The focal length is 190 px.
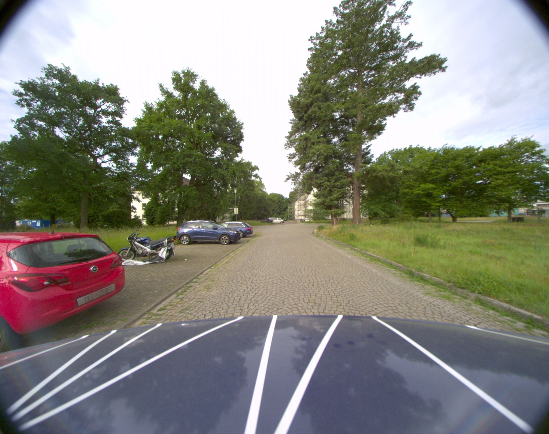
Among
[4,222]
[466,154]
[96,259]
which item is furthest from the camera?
[4,222]

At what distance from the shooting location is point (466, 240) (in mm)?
10010

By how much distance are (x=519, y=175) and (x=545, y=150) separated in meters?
3.40

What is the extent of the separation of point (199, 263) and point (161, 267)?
133 centimetres

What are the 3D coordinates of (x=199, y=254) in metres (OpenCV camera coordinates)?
(-3.84, 1.80, 9.74)

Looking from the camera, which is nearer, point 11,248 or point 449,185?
point 11,248

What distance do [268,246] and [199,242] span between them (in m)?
4.57

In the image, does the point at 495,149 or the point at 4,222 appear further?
the point at 4,222

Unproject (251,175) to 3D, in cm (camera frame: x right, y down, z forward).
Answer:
(-830, -1516, 6767)

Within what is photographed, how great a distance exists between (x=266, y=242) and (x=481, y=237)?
493 inches

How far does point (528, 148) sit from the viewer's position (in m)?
20.7

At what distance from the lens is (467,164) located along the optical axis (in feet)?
79.4

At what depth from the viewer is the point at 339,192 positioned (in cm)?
2318

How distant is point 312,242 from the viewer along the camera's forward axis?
13.1 meters

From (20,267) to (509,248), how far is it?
13.7m

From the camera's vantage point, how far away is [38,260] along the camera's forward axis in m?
2.64

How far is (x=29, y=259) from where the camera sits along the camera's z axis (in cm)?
262

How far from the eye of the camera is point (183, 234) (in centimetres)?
1249

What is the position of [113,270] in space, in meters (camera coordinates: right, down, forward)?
(-3.04, 0.95, 3.61)

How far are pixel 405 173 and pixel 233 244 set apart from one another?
18476 mm

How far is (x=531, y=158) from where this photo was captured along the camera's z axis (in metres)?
21.5

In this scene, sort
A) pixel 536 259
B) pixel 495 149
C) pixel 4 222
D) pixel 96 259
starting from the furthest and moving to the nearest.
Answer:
pixel 4 222, pixel 495 149, pixel 536 259, pixel 96 259

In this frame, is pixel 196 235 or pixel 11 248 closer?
pixel 11 248
